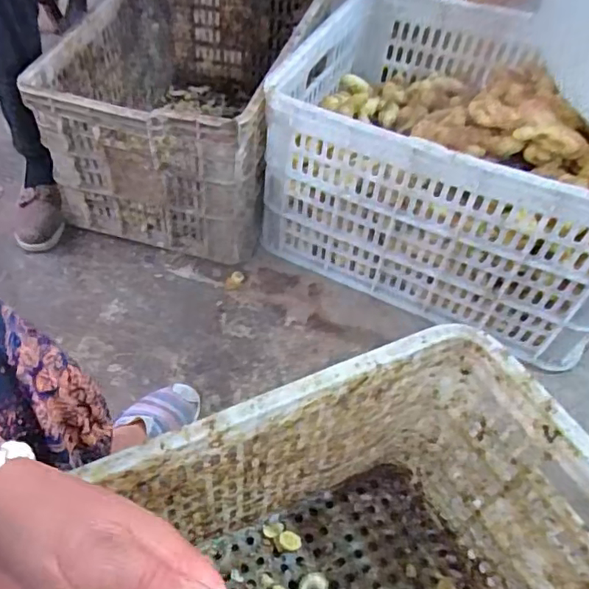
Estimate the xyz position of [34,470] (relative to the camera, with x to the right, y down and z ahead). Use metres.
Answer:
(-0.115, 0.078, 0.231)

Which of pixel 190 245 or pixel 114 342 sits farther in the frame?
pixel 190 245

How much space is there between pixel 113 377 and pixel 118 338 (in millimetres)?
72

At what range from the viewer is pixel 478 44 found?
0.994 meters

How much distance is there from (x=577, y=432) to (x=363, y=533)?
295 mm

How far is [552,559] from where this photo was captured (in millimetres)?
537

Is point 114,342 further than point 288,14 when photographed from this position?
No

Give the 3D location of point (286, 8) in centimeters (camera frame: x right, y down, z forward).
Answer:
(-2.6, -52.2, 111.5)

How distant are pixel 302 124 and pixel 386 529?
518 mm

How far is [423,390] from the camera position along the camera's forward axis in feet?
1.983

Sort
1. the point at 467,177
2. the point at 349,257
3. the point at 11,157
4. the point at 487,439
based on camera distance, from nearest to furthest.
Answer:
1. the point at 487,439
2. the point at 467,177
3. the point at 349,257
4. the point at 11,157

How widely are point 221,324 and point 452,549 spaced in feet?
1.428

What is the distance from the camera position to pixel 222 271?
945 mm

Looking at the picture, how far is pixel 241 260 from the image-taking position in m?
0.951

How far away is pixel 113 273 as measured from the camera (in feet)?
3.007

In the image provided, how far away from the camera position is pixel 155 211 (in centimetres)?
90.5

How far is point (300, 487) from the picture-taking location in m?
0.649

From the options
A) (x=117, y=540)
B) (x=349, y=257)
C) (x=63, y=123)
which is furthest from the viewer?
(x=349, y=257)

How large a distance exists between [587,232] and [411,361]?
1.024 ft

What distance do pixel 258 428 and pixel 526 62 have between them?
735 mm

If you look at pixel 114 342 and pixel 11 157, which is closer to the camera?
pixel 114 342

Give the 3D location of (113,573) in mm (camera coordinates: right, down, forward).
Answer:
(-72, 112, 209)

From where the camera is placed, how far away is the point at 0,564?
0.699 ft
